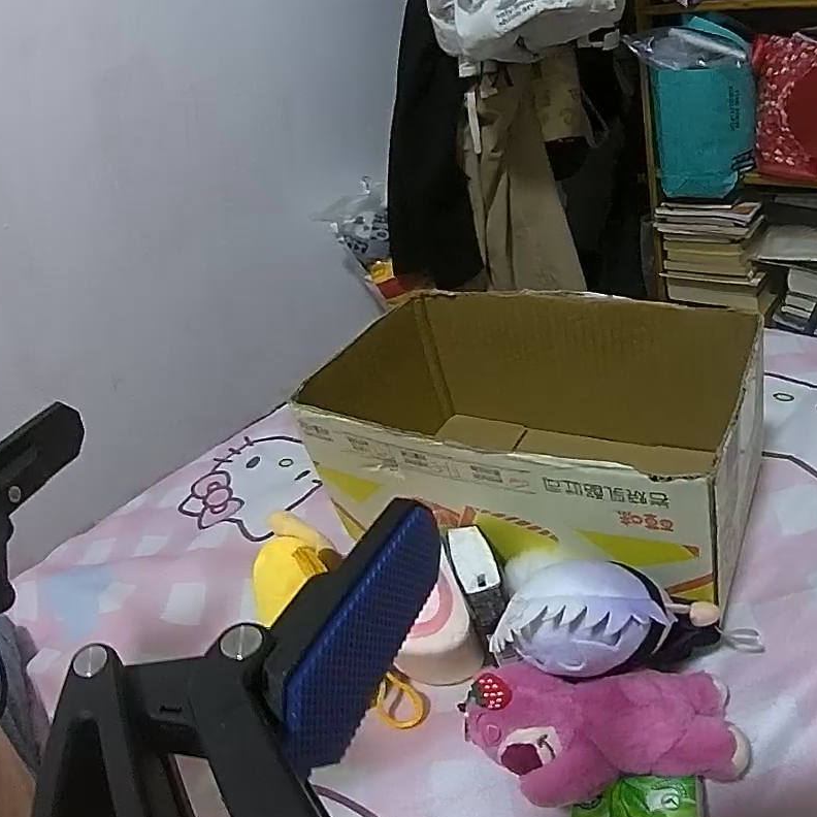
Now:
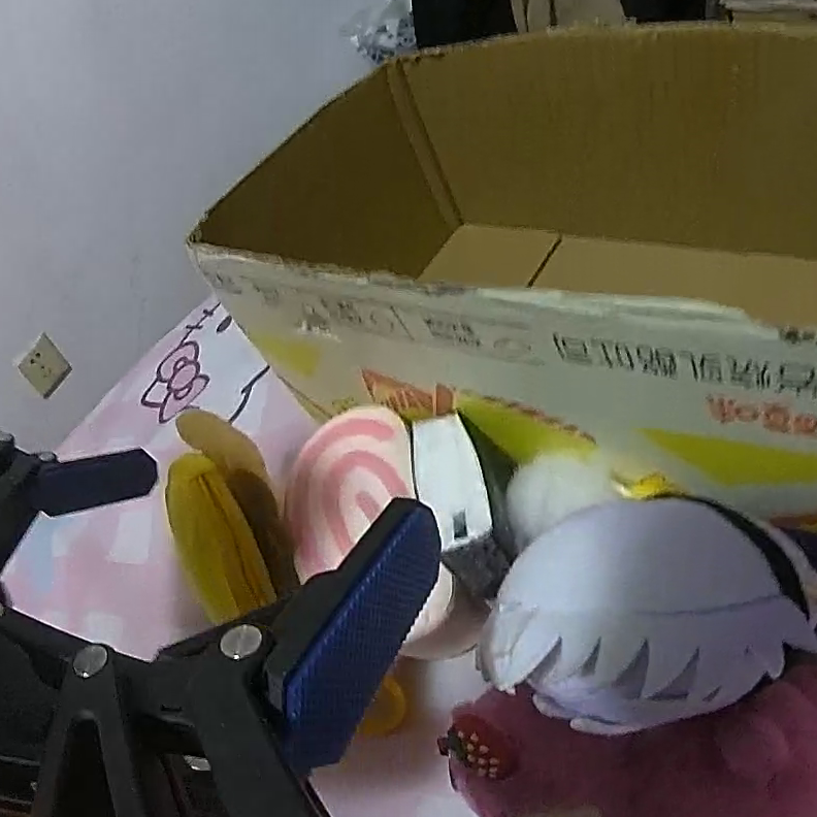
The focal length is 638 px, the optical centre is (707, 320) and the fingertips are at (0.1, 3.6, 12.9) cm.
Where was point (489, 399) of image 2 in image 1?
[497, 515]
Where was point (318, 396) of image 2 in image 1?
[360, 515]
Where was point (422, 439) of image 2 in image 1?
[453, 538]
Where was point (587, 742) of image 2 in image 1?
[549, 684]
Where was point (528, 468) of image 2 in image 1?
[517, 558]
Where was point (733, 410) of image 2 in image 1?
[630, 517]
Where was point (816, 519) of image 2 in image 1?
[680, 588]
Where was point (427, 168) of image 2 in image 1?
[435, 376]
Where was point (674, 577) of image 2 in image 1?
[596, 583]
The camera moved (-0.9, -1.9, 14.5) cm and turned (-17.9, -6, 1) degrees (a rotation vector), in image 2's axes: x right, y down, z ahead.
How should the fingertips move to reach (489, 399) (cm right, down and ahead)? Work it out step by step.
Same point in image 1: (497, 515)
Lens distortion: too large to triangulate
Estimated depth ~ 16.6 cm
Right of the camera ~ -6.0 cm
Down from the camera ~ 2.1 cm
From the fingertips = (right, down, depth) - fingertips = (-6.0, 2.1, 16.6) - (0.1, 3.6, 12.9) = (-6.1, -1.5, 3.7) cm
Would closing now pinch that exact spot? no
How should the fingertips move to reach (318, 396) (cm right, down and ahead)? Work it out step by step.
Same point in image 1: (360, 515)
Lens distortion: noticeable, but triangulation still works here
Corrected for the turn = (360, 515) rotated by (17.9, 6, -1) degrees = (457, 310)
Shift in x = 457 - 318 = 139 px
Pixels from centre = 457 - 707 = -250 px
Depth = (focal length * move right - pixels from centre * move ahead) / shift = (638 * (-0.9) - (-250) * 14.5) / 139 = (-574.2 - (-3625)) / 139 = 3050.8 / 139 = 21.9 cm
Right of the camera ~ -15.6 cm
Down from the camera ~ 3.0 cm
From the fingertips = (right, down, depth) - fingertips = (-15.6, 3.0, 21.9) - (0.1, 3.6, 12.9) = (-15.7, -0.6, 9.0) cm
Would closing now pinch that exact spot? no
